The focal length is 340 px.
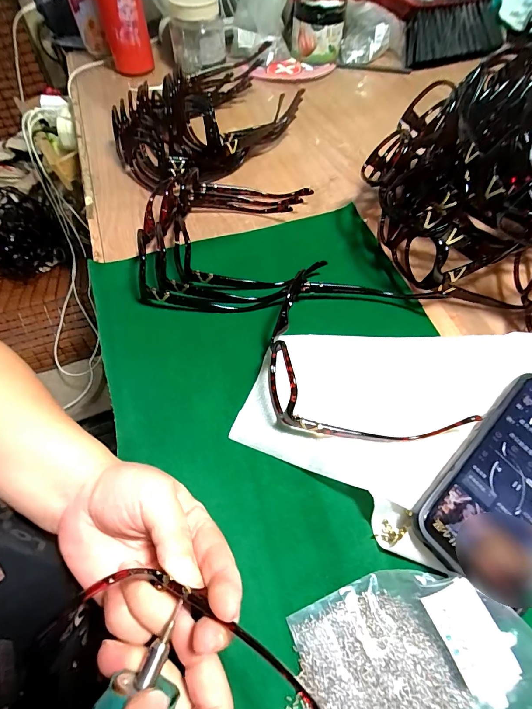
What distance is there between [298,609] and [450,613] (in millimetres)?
89

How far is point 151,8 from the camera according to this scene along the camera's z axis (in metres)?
0.61

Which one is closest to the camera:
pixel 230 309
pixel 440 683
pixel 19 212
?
pixel 440 683

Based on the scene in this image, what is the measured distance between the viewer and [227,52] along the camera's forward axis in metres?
0.61

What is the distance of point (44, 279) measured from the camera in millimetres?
888

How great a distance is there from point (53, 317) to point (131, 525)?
2.579 feet

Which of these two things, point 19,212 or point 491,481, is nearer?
point 491,481

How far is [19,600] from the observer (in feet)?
0.57

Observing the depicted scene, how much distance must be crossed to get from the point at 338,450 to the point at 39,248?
0.97 meters

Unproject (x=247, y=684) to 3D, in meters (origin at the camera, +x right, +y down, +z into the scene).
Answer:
(-0.011, 0.190, 0.190)

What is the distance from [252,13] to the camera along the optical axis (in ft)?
1.96

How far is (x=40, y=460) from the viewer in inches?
8.69

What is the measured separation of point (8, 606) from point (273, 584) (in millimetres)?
145

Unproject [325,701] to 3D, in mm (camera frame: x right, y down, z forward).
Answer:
(34, 195, 185)

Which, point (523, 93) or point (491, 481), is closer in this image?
point (491, 481)

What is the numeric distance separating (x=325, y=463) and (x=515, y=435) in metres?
0.14

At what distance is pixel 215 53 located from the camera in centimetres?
59.8

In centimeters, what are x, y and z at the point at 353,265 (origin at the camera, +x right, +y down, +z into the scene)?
(9.3, -9.4, 36.6)

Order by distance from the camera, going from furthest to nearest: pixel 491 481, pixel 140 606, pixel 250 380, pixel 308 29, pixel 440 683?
pixel 308 29
pixel 250 380
pixel 491 481
pixel 440 683
pixel 140 606

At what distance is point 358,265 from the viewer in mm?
366

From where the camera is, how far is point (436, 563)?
0.22 m

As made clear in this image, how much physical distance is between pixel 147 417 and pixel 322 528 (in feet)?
0.52
